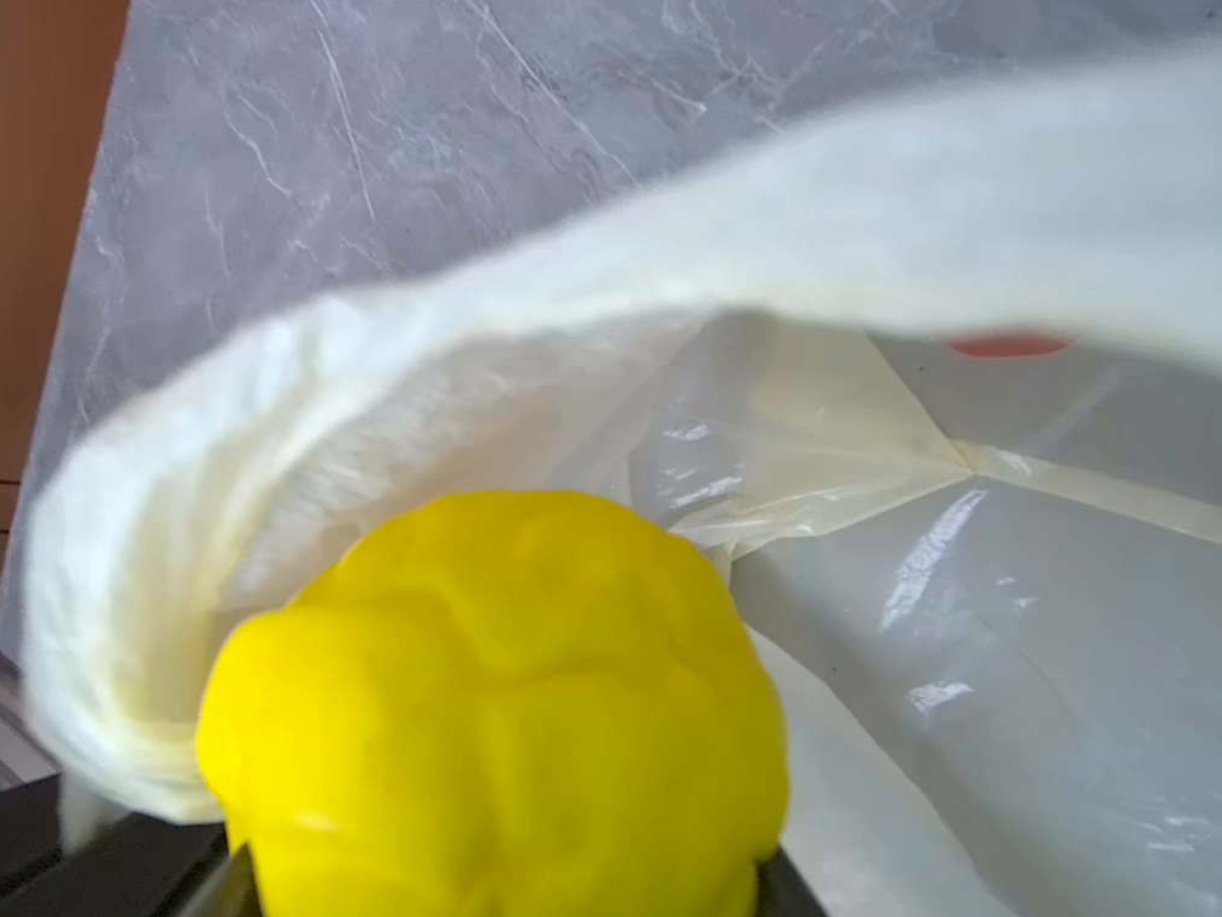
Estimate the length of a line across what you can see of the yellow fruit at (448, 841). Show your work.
Real size ≈ 5.3 cm
Edge pixels: (257, 877), (784, 778)
Size in the image = sqrt((784 - 257)^2 + (877 - 778)^2) = 536 px
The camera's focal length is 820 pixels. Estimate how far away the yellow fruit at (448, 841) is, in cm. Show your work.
Depth = focal length * real size / size in the image = 820 * 5.3 / 536 = 8.1 cm
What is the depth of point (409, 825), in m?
0.073
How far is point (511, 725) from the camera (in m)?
0.077
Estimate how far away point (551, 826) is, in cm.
7.4
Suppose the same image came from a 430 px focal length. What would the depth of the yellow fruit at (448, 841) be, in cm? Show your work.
Depth = focal length * real size / size in the image = 430 * 5.3 / 536 = 4.3 cm
